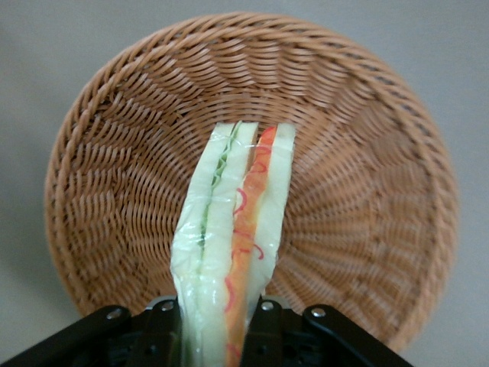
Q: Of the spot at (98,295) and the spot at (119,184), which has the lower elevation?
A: spot at (119,184)
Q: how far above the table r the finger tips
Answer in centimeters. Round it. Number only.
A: 10
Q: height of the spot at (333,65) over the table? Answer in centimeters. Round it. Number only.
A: 5
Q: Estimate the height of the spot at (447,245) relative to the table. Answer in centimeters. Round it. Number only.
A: 6
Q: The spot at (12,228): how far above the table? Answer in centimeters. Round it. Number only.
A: 0
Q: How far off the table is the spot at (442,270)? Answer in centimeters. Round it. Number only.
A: 6
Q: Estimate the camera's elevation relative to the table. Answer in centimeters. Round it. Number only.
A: 25
